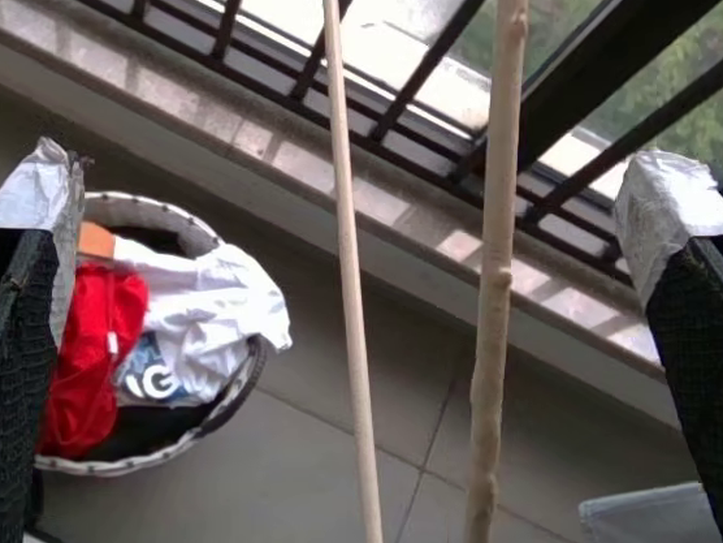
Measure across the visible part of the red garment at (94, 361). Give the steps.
Actual size ≈ 21.7 cm
Edges: (73, 457), (116, 269)
Size in the image = √((116 − 73)² + (457 − 269)²) = 193 px
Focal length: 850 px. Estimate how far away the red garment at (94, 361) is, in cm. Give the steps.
Distance = focal length × actual size / size in the image = 850 × 21.7 / 193 = 95.6 cm
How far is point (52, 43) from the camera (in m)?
1.20
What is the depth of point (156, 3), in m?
1.19
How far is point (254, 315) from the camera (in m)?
1.02
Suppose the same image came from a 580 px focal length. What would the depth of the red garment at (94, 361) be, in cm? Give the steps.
Distance = focal length × actual size / size in the image = 580 × 21.7 / 193 = 65.2 cm
